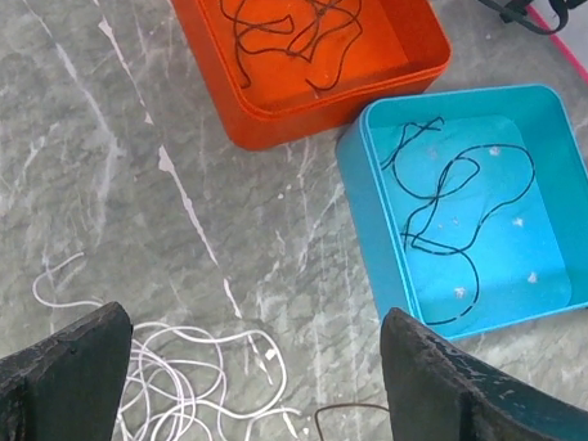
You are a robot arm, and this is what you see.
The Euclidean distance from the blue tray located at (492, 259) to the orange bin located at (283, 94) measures 22.2 centimetres.
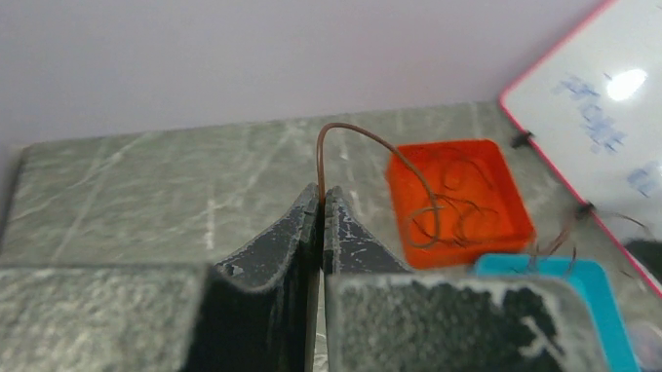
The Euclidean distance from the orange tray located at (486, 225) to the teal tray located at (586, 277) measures 15.2 centimetres.
